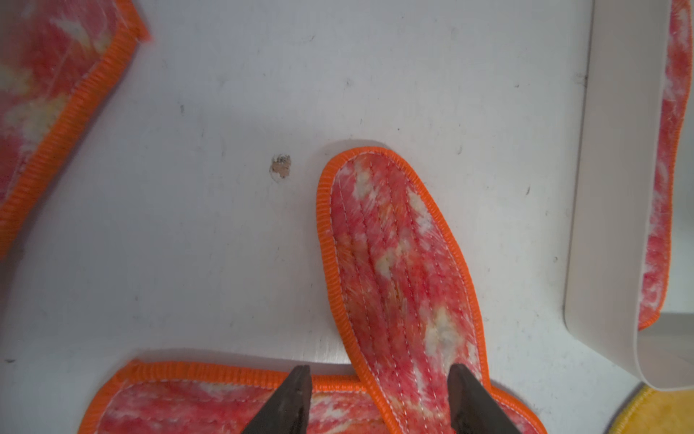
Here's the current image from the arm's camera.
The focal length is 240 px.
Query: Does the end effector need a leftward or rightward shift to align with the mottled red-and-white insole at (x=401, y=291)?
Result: Right
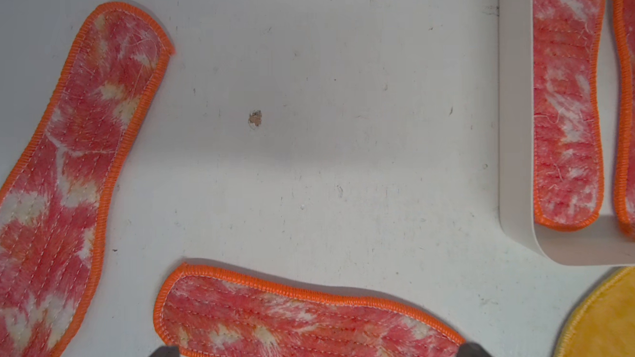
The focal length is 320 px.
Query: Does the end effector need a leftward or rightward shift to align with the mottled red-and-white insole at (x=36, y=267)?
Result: Left
